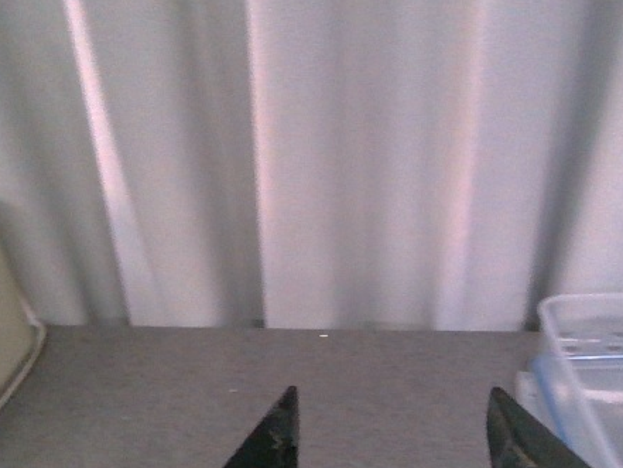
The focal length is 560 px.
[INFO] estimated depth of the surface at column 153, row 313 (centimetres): 59
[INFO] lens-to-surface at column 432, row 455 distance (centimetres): 42
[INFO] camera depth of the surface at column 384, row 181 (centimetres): 53
